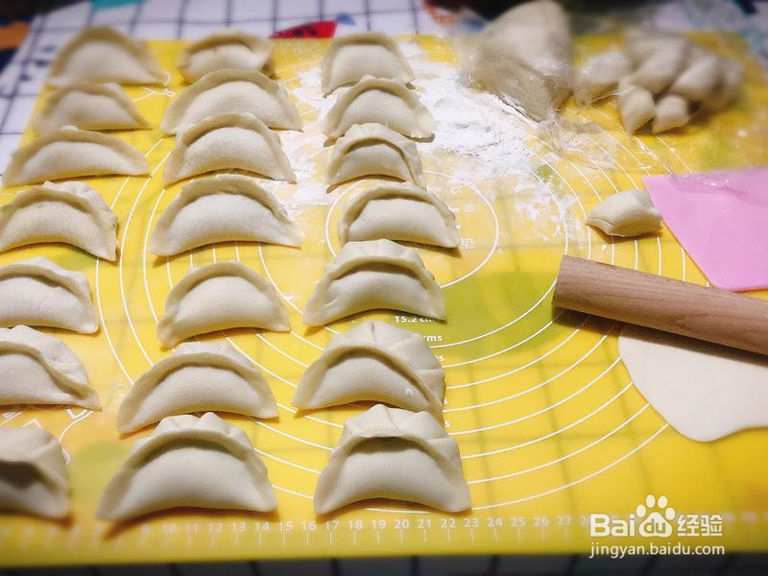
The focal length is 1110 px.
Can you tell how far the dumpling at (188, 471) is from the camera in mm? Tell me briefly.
Close to 485 mm.

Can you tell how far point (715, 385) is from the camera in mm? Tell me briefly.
Close to 529 mm.

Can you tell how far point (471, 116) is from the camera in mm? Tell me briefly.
Close to 656 mm.

